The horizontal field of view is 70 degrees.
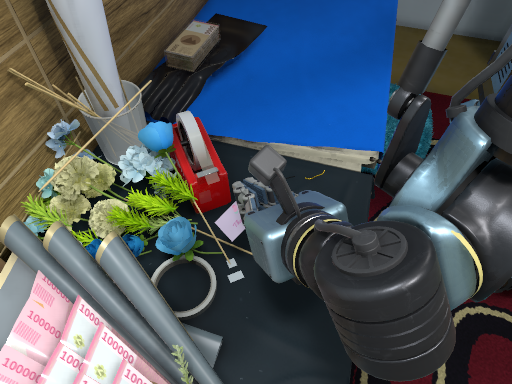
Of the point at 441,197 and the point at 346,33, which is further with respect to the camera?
the point at 346,33

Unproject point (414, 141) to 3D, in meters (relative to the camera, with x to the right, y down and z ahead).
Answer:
(0.125, -0.040, 0.288)

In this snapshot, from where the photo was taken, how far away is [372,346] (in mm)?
218

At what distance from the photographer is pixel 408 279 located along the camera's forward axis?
198mm

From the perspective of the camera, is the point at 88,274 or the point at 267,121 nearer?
the point at 88,274

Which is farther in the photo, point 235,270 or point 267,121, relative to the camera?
point 267,121

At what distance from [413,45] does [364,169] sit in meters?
0.794

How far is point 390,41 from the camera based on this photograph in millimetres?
910

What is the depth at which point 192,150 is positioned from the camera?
567 millimetres

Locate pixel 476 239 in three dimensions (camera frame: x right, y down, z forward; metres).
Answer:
(0.140, 0.030, 0.232)

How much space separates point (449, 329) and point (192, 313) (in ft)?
1.096

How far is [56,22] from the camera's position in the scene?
1.587ft

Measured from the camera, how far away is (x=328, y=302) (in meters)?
0.226

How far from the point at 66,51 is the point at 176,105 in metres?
0.211

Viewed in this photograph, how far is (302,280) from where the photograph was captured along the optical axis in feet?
1.004

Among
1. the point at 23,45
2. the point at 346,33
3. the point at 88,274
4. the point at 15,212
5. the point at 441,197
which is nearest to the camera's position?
the point at 441,197

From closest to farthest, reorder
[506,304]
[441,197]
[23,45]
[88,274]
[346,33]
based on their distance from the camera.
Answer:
[441,197] → [88,274] → [23,45] → [506,304] → [346,33]

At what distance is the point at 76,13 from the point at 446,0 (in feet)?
1.445

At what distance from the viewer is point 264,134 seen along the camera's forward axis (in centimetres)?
69.4

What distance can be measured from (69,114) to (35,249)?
27.0 centimetres

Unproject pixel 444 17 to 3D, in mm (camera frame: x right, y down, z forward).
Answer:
(112, -104, 218)

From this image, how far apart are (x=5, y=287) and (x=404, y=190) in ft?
1.465

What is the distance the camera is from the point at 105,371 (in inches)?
14.30
